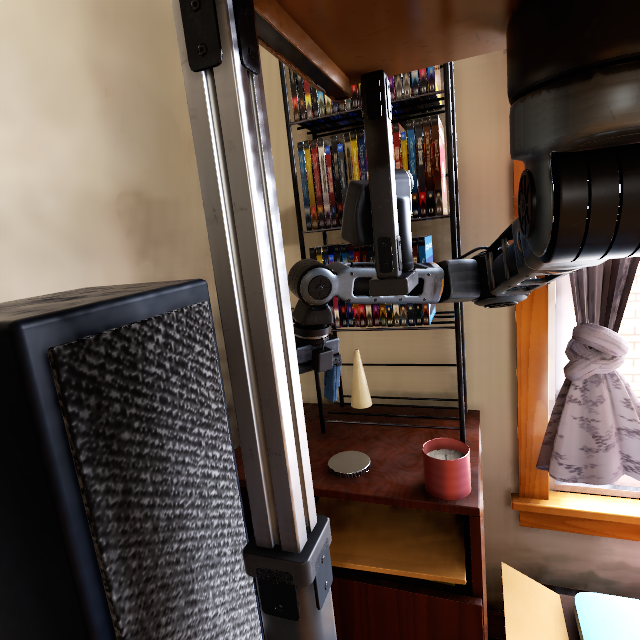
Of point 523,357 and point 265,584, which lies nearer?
point 265,584

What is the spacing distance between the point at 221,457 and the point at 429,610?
0.634 meters

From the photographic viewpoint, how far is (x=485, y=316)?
3.550ft

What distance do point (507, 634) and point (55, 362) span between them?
923mm

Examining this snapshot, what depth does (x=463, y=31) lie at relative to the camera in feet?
1.356

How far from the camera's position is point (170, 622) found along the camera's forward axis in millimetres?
339

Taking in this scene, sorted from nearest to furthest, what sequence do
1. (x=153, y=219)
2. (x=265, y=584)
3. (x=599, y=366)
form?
(x=265, y=584) < (x=599, y=366) < (x=153, y=219)

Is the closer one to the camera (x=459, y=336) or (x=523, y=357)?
(x=459, y=336)

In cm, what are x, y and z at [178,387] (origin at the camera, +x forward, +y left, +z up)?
(35.7, 11.8, -5.6)

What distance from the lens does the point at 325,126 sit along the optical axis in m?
0.989

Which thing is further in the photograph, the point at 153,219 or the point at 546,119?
the point at 153,219

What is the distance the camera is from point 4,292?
733mm

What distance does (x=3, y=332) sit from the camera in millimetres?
242

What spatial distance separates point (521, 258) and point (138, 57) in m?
1.024

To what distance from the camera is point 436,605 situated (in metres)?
0.787

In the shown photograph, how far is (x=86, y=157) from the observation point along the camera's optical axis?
89.5 cm

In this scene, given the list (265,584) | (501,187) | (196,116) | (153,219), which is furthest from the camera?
(153,219)

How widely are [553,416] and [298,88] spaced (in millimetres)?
919

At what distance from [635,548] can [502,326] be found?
25.88 inches

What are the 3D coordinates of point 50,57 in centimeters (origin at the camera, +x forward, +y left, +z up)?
(82.6, 52.1, 50.7)

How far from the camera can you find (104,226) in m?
0.932

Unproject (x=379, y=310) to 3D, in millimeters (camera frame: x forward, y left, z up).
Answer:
(966, -134, 21)

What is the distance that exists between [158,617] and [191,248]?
1011 millimetres
